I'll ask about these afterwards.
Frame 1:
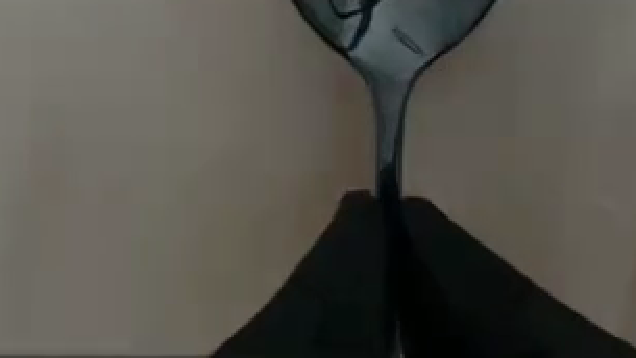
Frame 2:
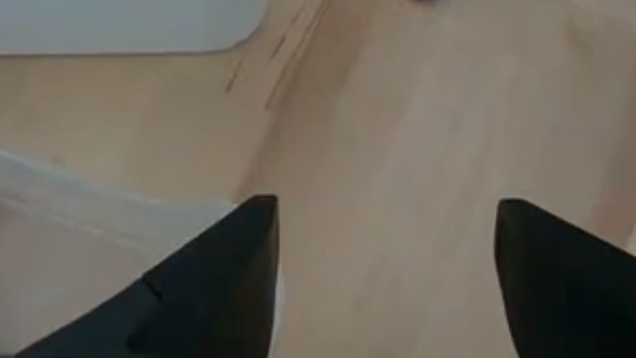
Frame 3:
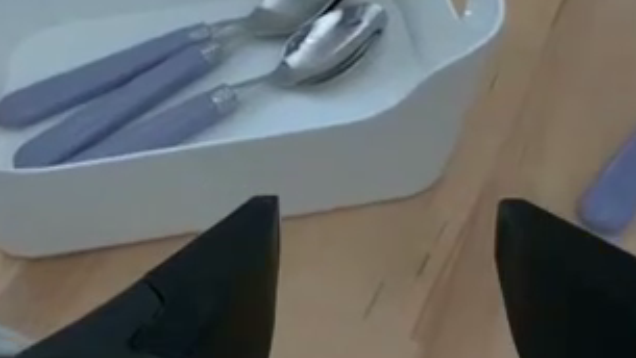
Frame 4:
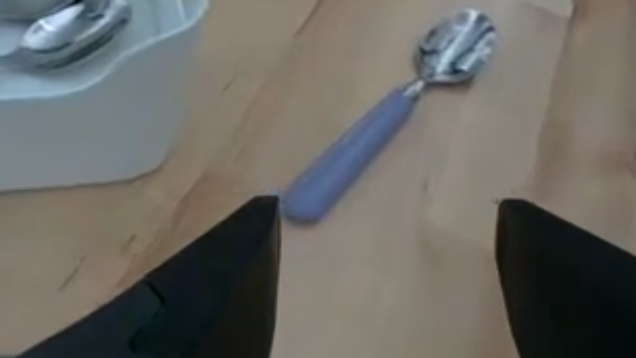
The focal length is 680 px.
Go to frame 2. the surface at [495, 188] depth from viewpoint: 249 mm.
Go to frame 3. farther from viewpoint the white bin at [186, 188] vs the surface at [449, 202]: The surface at [449, 202].
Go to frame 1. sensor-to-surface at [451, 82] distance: 121 mm.
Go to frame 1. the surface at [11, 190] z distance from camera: 137 mm.
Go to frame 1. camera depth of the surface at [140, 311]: 135 mm.
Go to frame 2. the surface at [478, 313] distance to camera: 237 mm.
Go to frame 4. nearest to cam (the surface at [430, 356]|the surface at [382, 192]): The surface at [430, 356].
